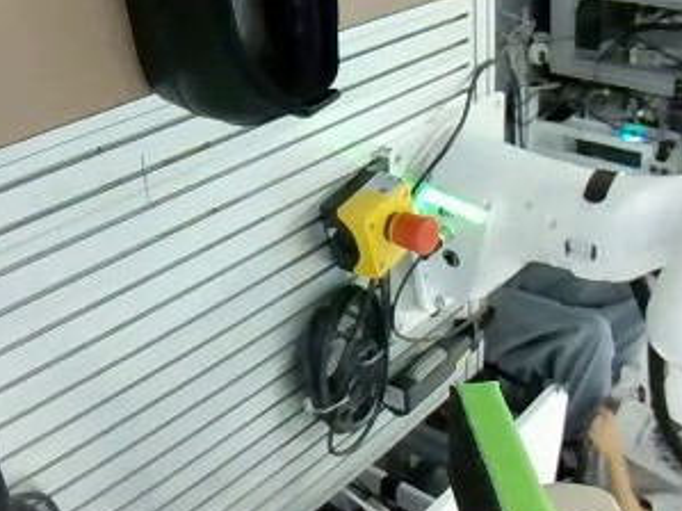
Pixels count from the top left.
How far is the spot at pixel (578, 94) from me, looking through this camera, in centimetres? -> 290.8
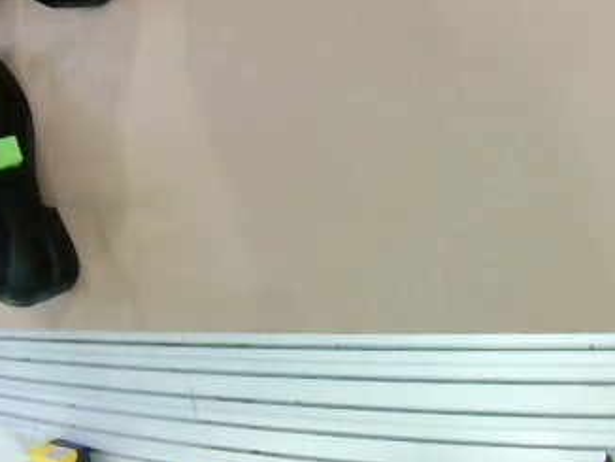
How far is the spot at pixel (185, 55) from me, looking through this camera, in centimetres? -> 52.4
